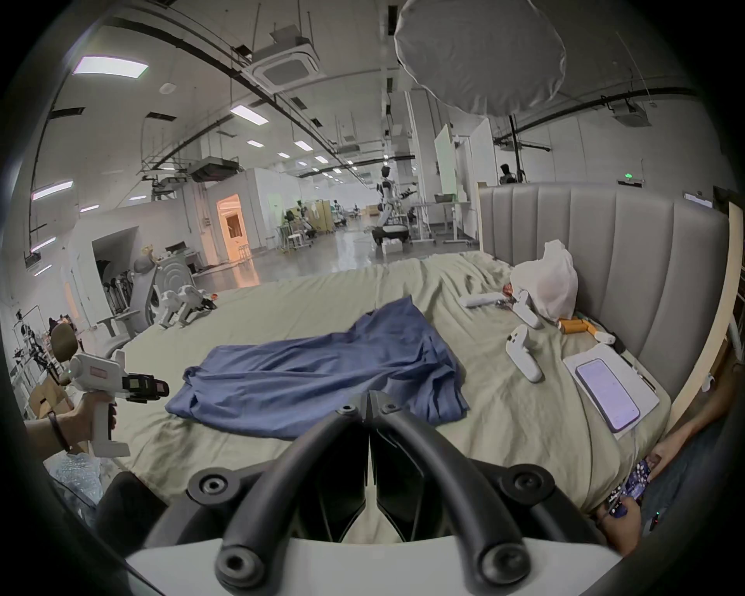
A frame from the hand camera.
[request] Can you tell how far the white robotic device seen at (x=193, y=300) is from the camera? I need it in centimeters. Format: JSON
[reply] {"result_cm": 86.0}
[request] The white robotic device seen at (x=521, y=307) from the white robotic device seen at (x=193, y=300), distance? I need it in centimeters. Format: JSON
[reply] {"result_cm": 132.9}
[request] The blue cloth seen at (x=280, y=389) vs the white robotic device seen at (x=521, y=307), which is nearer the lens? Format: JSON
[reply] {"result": "blue cloth"}
